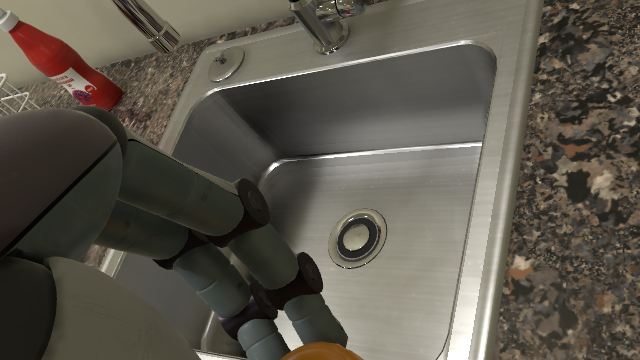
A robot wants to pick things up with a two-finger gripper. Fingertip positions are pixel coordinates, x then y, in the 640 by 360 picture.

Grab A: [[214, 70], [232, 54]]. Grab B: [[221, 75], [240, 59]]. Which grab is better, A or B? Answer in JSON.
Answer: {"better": "A", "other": "misses"}

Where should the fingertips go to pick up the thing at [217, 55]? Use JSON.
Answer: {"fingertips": [[211, 74], [232, 48]]}

